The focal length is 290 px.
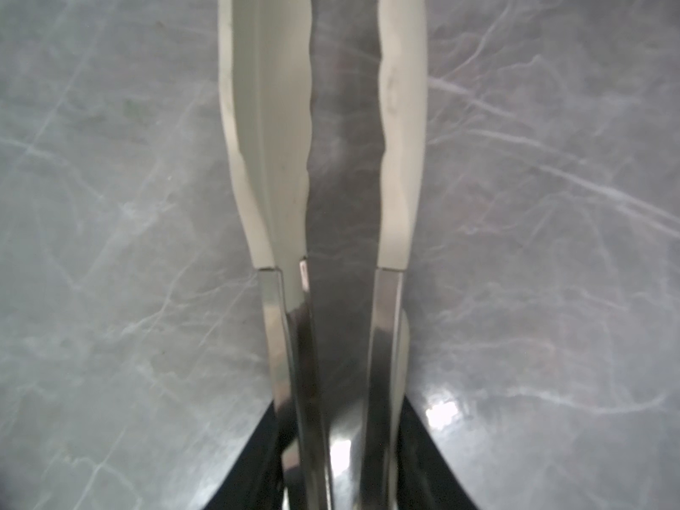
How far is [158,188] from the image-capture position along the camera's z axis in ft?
0.302

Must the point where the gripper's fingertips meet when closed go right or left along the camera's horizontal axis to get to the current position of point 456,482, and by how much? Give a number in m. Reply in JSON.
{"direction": "right", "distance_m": 0.024}

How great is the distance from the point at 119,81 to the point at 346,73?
7.2cm

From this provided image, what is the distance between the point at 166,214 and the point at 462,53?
0.105m

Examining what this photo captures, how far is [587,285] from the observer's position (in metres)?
0.094

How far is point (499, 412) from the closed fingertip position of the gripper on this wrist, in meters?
0.055

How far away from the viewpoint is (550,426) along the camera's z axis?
99mm

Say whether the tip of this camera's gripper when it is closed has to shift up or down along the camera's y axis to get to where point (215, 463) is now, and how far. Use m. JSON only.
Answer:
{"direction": "down", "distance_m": 0.020}

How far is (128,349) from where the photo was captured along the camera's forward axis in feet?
0.321

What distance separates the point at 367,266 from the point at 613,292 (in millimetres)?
80

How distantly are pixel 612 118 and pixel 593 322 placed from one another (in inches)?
2.40

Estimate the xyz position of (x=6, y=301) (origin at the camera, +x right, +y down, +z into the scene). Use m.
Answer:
(-0.113, 0.014, 0.097)

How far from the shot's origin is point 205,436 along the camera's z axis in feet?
0.330

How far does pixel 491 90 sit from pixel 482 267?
5.2 centimetres

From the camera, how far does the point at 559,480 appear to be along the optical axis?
0.330 feet

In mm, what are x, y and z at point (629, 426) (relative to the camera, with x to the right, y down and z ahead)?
(97, 54, 98)

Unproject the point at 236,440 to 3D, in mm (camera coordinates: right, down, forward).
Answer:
(-36, 60, 101)

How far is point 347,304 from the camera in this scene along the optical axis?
95mm

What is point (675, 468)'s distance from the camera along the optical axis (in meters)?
0.100

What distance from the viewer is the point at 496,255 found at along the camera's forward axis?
0.093 meters

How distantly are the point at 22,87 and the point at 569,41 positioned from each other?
0.564ft

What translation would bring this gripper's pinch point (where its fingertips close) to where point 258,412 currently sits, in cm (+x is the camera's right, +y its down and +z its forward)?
(-2.6, 0.3, 0.4)
